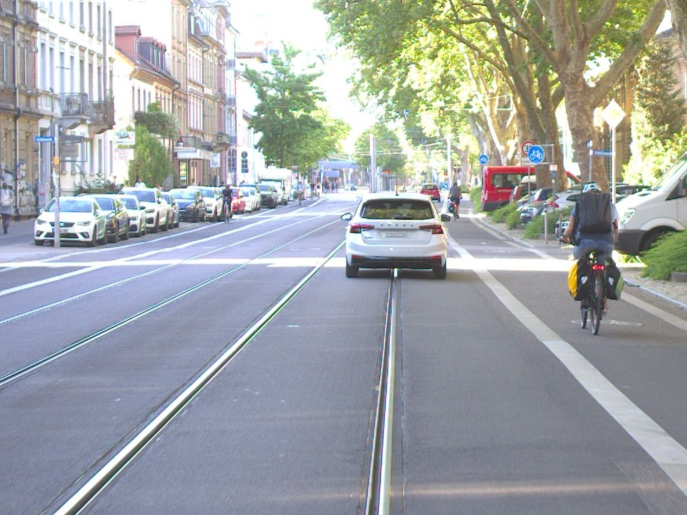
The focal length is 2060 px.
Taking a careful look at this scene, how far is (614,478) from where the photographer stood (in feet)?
35.3

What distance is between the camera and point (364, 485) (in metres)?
10.5

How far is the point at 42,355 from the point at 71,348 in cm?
63

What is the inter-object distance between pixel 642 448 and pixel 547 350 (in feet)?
23.7

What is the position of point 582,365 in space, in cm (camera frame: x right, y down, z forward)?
(206, 93, 1769)

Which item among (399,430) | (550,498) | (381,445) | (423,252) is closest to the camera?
(550,498)

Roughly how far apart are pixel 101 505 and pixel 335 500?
45.7 inches

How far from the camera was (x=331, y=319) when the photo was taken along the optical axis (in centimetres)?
2332

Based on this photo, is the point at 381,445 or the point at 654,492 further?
the point at 381,445

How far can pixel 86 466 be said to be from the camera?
11.4 m

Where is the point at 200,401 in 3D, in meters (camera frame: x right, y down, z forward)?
(-1.02, 1.03, 14.80)

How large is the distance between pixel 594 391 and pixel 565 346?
4.46 m

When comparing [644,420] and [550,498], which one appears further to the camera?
[644,420]

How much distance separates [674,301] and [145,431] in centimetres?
1699

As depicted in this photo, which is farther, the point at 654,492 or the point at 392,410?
the point at 392,410

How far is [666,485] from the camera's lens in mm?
10597

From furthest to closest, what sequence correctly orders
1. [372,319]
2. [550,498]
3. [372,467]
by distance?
[372,319]
[372,467]
[550,498]

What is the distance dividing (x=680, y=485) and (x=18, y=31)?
231 ft

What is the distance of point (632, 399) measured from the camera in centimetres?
1506

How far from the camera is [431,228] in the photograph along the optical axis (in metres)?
33.5

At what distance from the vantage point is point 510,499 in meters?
10.0

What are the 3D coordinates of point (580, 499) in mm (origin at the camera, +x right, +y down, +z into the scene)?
(1165, 1183, 10130)

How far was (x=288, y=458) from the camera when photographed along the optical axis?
1158 cm
